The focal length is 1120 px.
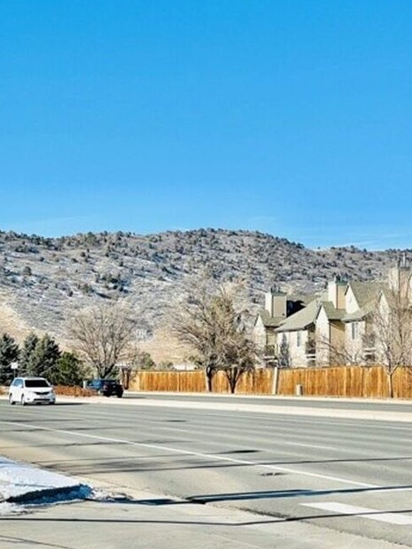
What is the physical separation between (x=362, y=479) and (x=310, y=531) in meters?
5.49

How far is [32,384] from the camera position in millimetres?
58023

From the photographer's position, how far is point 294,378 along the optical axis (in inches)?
3074

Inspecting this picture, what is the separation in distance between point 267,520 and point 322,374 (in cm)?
6078

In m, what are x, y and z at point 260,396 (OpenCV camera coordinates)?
(3.62, 8.06, 74.02)

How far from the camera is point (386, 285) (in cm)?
7893

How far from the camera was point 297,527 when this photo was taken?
43.4 feet

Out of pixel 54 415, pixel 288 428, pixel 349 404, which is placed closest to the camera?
pixel 288 428

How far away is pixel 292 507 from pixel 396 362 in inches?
2124

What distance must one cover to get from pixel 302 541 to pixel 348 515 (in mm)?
2182

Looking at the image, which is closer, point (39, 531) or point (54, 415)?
point (39, 531)

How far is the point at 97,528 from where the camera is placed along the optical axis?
12942 millimetres

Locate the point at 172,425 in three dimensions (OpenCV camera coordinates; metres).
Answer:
(-1.06, 4.78, 35.55)

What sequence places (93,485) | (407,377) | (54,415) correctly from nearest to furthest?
(93,485) < (54,415) < (407,377)

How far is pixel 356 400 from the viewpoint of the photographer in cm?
6333

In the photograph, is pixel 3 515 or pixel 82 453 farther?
pixel 82 453

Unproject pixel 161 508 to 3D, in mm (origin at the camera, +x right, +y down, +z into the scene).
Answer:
(-604, 3144, 15087)

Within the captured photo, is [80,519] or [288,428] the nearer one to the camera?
[80,519]

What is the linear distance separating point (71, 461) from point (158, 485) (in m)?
4.86

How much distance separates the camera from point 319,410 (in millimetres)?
44275

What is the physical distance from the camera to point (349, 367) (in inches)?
2805

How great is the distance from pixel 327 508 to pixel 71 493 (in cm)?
355

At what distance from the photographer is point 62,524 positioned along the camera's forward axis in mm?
13171
